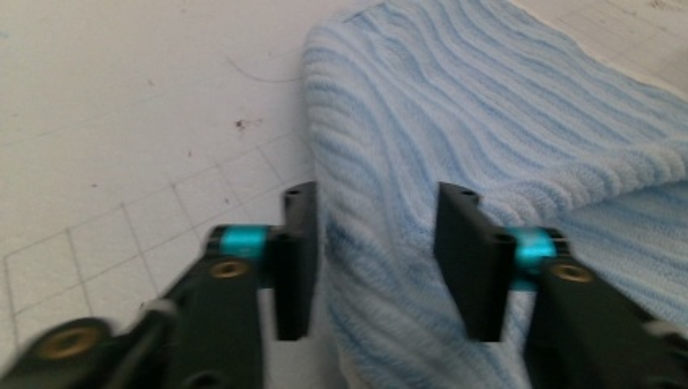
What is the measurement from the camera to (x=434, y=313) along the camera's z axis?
10.2 cm

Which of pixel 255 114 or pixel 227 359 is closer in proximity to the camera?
pixel 227 359

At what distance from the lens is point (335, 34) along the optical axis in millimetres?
211

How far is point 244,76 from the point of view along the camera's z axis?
0.627 ft

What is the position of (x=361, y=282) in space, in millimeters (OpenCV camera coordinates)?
(5, 28, 111)

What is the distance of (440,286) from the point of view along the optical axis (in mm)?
110

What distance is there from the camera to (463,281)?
0.278 feet

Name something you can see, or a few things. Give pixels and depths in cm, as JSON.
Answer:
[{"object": "towel", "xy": [455, 104], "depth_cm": 19.2}]

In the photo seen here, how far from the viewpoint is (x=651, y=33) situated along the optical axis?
0.255 m

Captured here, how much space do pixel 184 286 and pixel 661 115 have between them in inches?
10.12

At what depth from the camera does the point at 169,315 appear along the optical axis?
63 millimetres

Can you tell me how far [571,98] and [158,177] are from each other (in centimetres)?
22.3

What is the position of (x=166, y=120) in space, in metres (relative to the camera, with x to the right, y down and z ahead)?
(-0.086, -0.036, 0.169)

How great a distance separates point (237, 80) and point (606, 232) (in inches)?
7.44

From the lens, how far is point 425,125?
0.180m

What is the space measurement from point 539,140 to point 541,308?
139 mm

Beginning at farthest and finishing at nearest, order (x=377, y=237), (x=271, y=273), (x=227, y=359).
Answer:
1. (x=377, y=237)
2. (x=271, y=273)
3. (x=227, y=359)

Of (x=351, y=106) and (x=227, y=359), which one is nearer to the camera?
(x=227, y=359)
